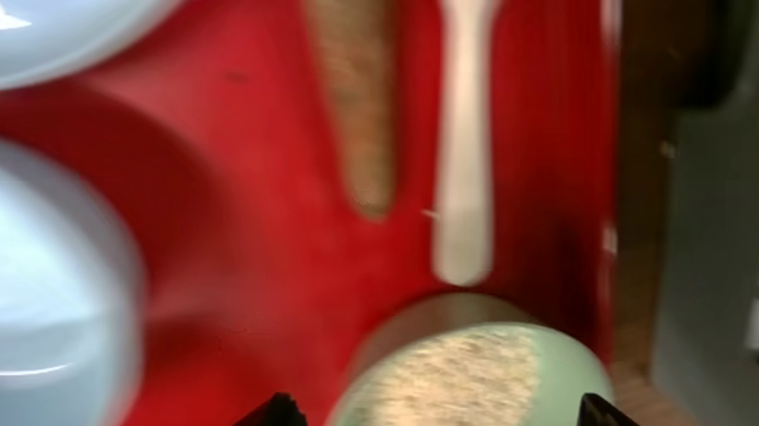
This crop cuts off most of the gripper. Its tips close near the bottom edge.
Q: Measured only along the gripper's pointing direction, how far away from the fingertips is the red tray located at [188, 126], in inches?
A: About 3.4 in
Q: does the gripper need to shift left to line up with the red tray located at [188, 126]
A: Yes
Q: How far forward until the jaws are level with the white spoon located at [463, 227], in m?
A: About 0.103 m
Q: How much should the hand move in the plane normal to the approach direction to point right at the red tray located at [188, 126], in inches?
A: Left by 3.4 in / up by 1.7 in
